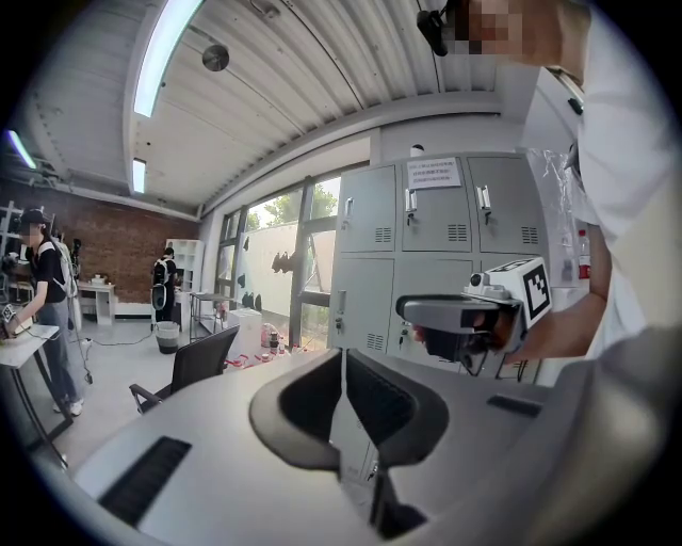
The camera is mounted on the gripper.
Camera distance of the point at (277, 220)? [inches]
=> 83.9 in from the camera.
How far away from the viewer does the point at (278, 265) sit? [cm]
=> Estimated at 201.7 cm.
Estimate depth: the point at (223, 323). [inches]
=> Approximately 84.4 in.
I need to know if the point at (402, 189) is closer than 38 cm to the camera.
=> no
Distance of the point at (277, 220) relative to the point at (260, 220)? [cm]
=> roughly 46.2 cm
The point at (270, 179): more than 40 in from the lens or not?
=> yes
